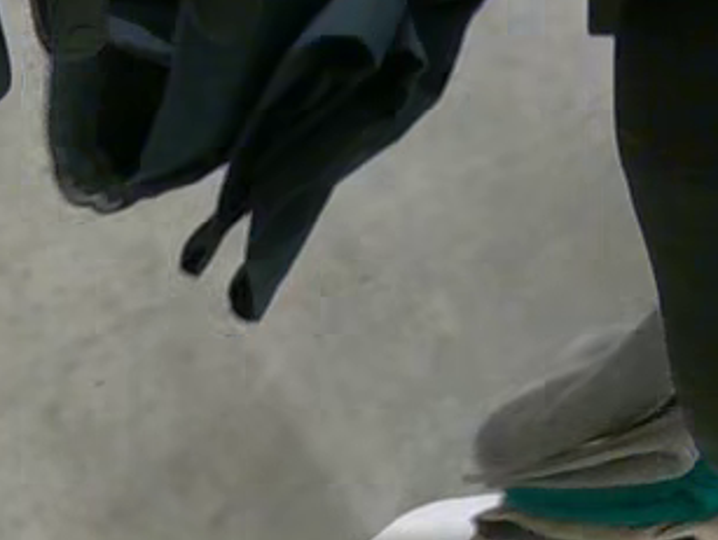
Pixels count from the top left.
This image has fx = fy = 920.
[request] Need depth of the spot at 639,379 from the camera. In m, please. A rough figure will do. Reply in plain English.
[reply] Measured from the camera, the spot at 639,379 is 0.58 m away.
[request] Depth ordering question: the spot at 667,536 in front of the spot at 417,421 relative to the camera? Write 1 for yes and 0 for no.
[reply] 1
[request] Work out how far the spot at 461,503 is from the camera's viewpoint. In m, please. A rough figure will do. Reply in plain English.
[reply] Measured from the camera, the spot at 461,503 is 0.91 m away.
